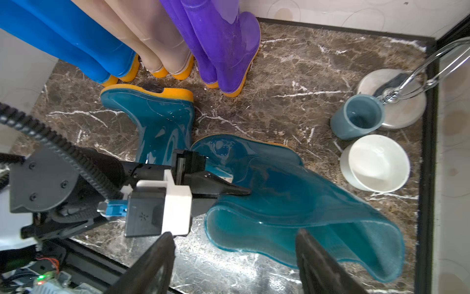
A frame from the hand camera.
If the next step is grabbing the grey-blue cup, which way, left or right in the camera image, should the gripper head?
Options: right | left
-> right
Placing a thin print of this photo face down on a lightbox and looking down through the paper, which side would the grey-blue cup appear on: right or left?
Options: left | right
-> left
